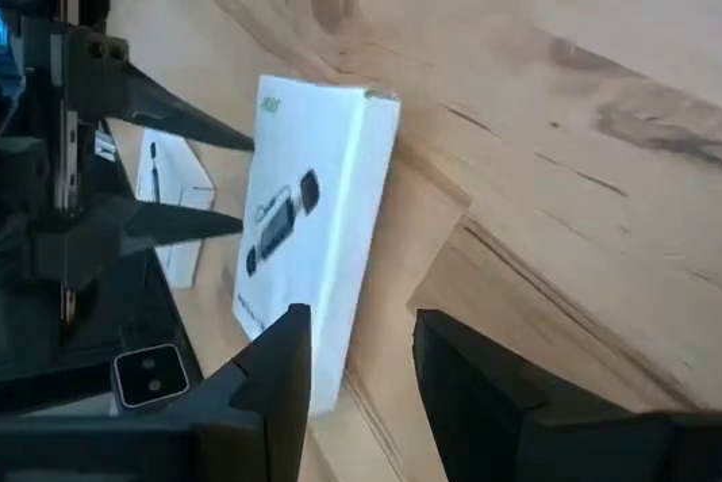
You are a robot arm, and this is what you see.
The white box seen at column 325, row 129 lies roughly 73 millimetres from the fingertips.
